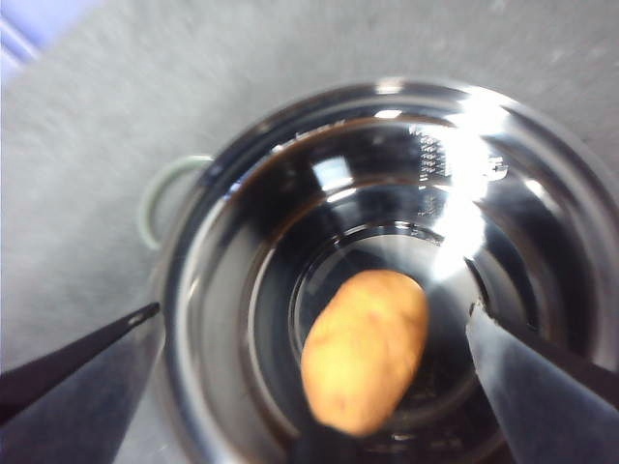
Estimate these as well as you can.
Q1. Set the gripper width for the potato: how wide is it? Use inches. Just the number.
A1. 2.5

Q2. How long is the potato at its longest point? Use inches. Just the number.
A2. 3.6

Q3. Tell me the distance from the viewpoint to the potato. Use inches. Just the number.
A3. 8.8

